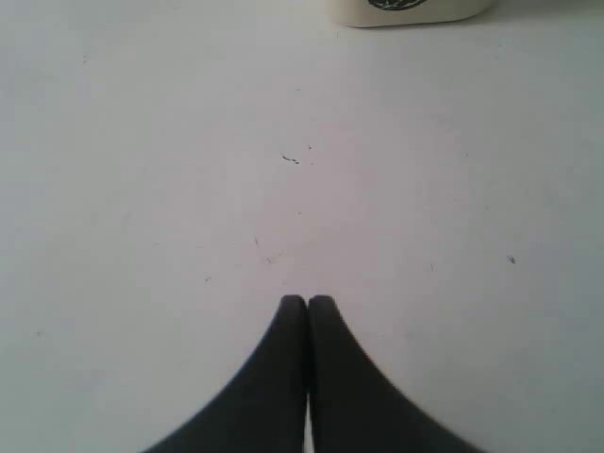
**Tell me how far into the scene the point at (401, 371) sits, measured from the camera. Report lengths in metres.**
0.210 m

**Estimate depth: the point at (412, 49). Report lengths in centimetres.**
37.6 cm

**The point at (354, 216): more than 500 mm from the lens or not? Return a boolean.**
False

